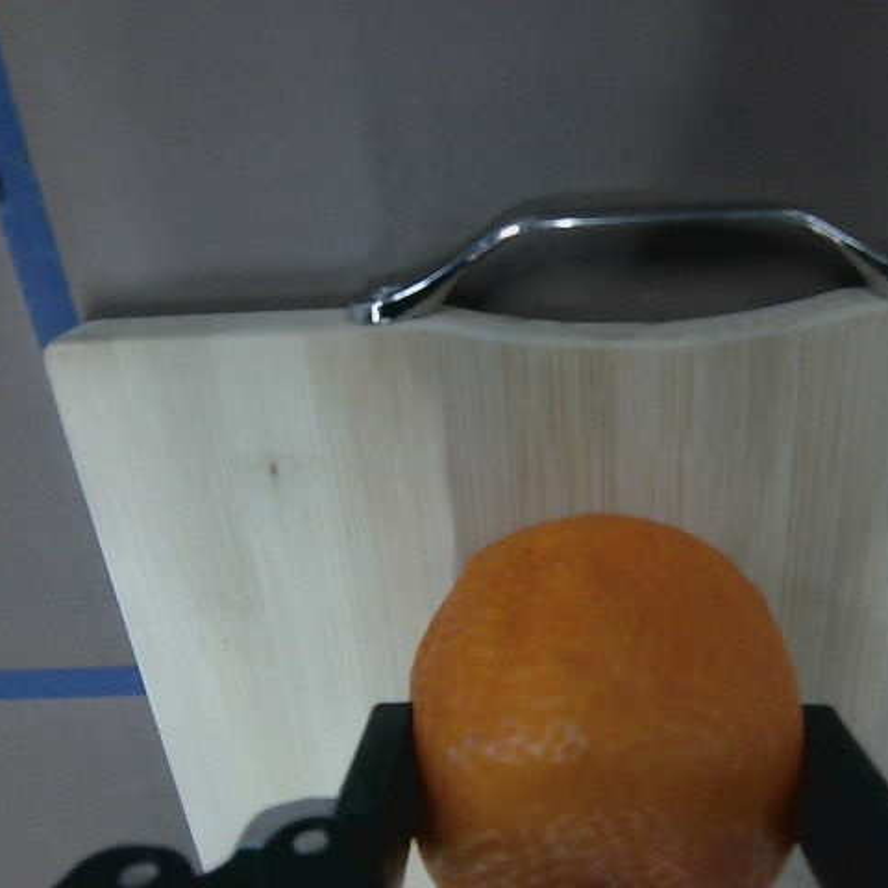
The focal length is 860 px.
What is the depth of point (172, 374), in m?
0.181
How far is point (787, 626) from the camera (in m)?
0.196
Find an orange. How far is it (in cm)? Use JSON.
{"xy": [609, 720], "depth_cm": 12.7}
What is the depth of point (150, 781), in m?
0.249
